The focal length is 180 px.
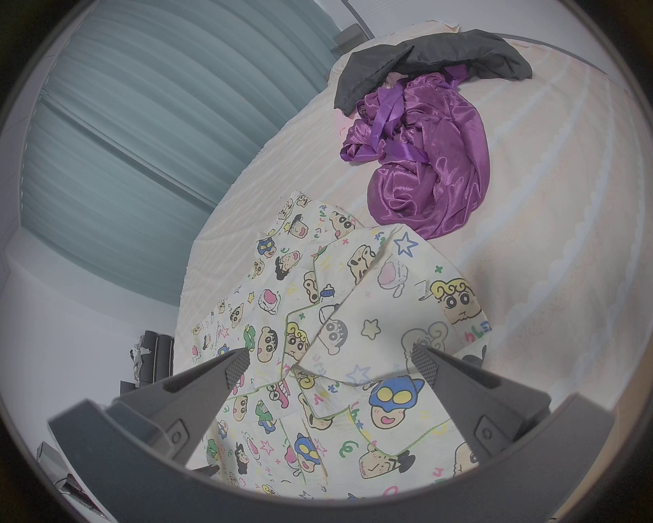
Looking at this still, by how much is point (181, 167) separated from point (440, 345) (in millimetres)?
1696

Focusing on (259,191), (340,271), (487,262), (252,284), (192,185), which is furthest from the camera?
(192,185)

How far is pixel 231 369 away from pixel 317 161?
17.11 inches

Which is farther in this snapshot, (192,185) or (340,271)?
(192,185)

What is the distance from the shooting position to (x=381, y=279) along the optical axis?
18.4cm

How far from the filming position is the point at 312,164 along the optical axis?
0.401m

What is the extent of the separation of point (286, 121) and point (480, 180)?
143.7cm

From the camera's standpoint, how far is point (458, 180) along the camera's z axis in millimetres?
148

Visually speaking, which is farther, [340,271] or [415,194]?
[340,271]

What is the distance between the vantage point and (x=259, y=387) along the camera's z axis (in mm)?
217

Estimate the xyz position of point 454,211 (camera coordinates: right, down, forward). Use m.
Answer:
(0.130, -0.051, 0.151)

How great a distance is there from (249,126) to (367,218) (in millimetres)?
1369

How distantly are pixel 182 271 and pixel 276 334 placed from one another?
206.3 centimetres

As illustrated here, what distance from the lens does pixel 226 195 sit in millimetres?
991

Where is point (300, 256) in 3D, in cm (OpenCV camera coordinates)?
(-4.0, -0.8, 27.3)

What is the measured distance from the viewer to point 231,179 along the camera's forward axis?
1.247 metres

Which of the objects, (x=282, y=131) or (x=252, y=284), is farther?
(x=282, y=131)

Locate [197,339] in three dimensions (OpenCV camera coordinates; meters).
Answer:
(-0.385, 0.232, 0.426)

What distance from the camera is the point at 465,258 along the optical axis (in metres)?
0.141

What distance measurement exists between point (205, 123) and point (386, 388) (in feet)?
5.263

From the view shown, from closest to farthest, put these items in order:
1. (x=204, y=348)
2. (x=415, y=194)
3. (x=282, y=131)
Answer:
(x=415, y=194) → (x=204, y=348) → (x=282, y=131)

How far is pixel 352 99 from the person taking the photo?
0.257 meters

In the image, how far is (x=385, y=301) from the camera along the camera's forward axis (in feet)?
0.567
